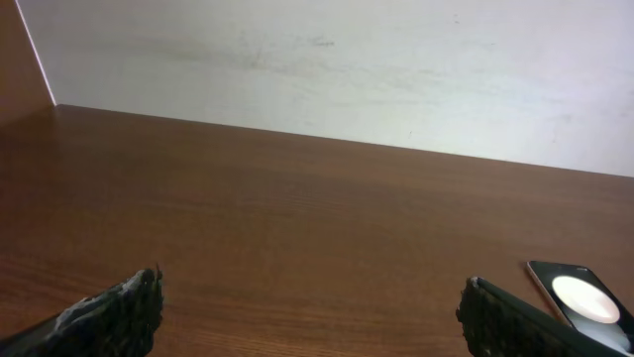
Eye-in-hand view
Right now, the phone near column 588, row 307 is 0.358 m from the gripper tips.
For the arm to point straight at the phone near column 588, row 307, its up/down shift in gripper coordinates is 0.180 m down.
